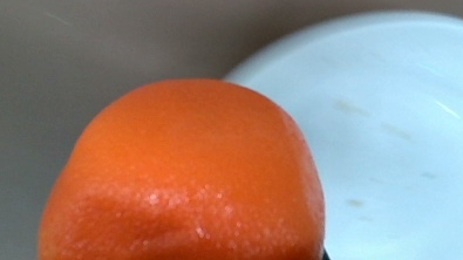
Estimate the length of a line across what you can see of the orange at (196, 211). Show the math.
True size ≈ 6.8 cm
Edges: (45, 211), (324, 211)
Apparent size = 324 - 45 = 279 px
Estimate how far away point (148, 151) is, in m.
0.105
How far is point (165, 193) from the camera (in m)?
0.099
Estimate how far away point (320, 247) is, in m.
0.112
